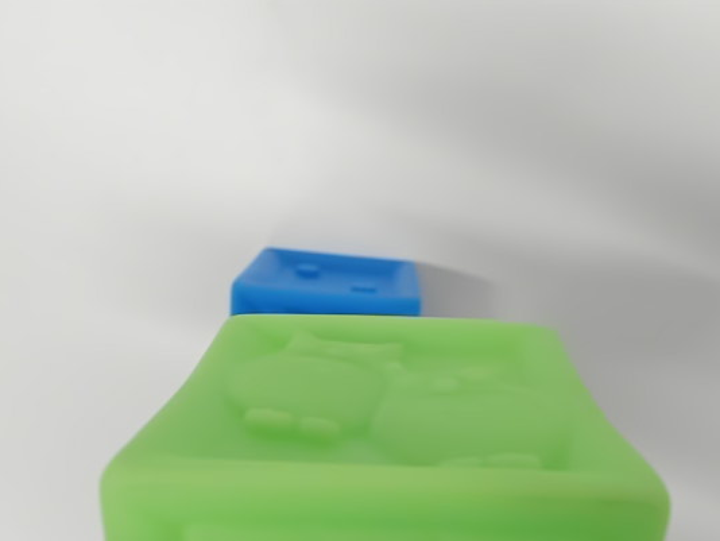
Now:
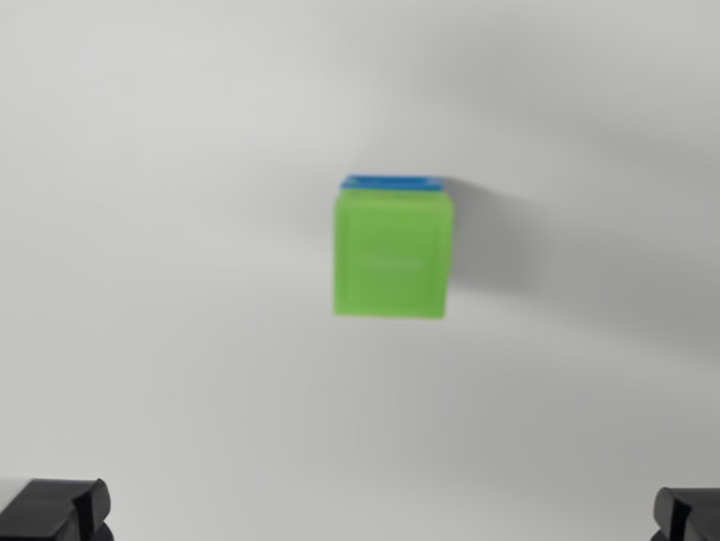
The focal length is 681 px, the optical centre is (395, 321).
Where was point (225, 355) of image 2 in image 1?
[48, 517]
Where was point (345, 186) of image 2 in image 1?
[243, 285]
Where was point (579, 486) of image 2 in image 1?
out of view
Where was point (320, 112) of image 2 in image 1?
[221, 138]
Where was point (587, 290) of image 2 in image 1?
[648, 461]
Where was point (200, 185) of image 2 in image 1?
[7, 244]
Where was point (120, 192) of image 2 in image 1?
out of view
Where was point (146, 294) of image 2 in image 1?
out of view
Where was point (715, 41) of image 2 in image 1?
out of view
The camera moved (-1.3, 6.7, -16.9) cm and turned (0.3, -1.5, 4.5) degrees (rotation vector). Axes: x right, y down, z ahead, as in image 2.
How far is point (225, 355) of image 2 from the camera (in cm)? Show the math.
Same point in image 1: (48, 517)
Lens distortion: small
Without the rotation = (48, 517) rotated by (-0.3, 1.5, -4.5) degrees = (86, 544)
Parallax in y = 544 - 355 = 189 px
Pixels from centre = 544 - 321 = 223 px
Depth = (focal length * move down - pixels from centre * move ahead) / parallax = (681 * 6.7 - 223 * (-16.9)) / 189 = (4562.7 - (-3768.7)) / 189 = 8331.4 / 189 = 44.1 cm
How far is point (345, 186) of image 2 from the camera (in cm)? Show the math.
Same point in image 1: (243, 285)
Lens distortion: small
Without the rotation = (243, 285) rotated by (-0.3, 1.5, -4.5) degrees = (259, 300)
Parallax in y = 300 - 186 = 114 px
Pixels from centre = 300 - 321 = -21 px
Depth = (focal length * move down - pixels from centre * move ahead) / parallax = (681 * 6.7 - (-21) * (-16.9)) / 114 = (4562.7 - 354.9) / 114 = 4207.8 / 114 = 36.9 cm
